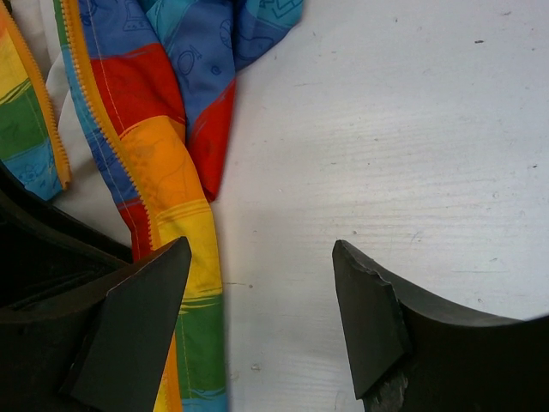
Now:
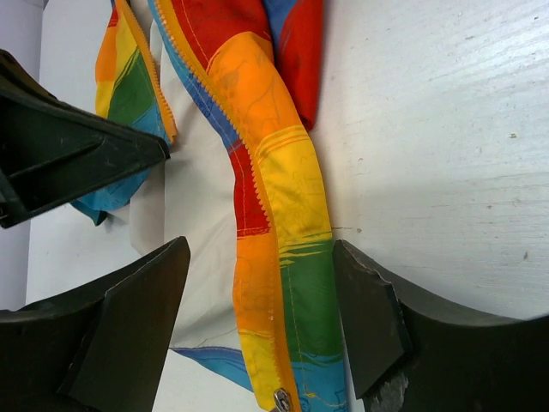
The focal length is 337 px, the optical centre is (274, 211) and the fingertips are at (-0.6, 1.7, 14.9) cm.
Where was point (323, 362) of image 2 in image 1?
[210, 396]
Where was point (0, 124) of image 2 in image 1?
out of view
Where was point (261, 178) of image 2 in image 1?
[158, 238]
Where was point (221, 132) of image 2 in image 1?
[113, 188]
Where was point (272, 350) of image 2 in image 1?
[165, 391]
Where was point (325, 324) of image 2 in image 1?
[213, 364]
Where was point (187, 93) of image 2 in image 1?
[87, 144]
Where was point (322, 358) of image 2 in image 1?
[209, 392]
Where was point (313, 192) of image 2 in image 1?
[210, 256]
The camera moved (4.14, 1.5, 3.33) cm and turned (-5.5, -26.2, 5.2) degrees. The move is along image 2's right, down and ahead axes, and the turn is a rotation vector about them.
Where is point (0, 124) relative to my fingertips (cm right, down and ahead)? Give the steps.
In image 1: out of view, so can't triangulate
Depth by eye ~ 17.9 cm
Right of the camera ~ -14.8 cm
Down from the camera ~ -4.6 cm
Offset = (right, down, depth) - fingertips = (-14.8, -4.6, 17.9) - (-0.6, 1.7, 14.9) = (-14.2, -6.3, 3.0) cm
If I closed now, would that point be between the fingertips? no
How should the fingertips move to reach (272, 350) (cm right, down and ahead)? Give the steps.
In image 1: (165, 391)
Lens distortion: small
With the camera's turn undone = (165, 391) rotated by (5.5, 26.2, -5.2) degrees = (338, 348)
Disparity in x = 338 - 272 = 66 px
Pixels from centre = 338 - 274 = 64 px
Depth = (focal length * move right - pixels from centre * move ahead) / disparity = (337 * 4.14 - 64 * 3.33) / 66 = (1395.18 - 213.12) / 66 = 1182.06 / 66 = 17.9 cm
Right of the camera = (x - centre x) * depth / focal length = (272 - 274) * 17.9 / 337 = -0.1 cm
Down from the camera = (y - centre y) * depth / focal length = (350 - 211) * 17.9 / 337 = 7.4 cm
Offset = (right, down, depth) - fingertips = (-0.1, 7.4, 17.9) - (-0.6, 1.7, 14.9) = (0.5, 5.7, 3.0) cm
If I closed now, would that point be between the fingertips? no
